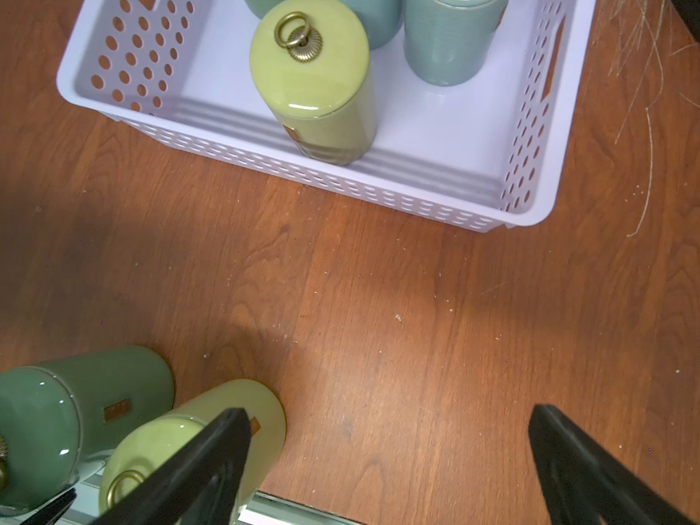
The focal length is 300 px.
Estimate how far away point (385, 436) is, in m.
0.248
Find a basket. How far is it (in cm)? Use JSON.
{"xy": [462, 163], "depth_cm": 26.8}
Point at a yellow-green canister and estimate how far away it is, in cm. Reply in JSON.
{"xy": [310, 48], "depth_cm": 18.0}
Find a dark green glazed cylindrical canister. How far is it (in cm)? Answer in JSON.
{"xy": [63, 408], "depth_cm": 17.4}
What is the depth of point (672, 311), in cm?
25.2
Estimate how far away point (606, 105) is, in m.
0.272
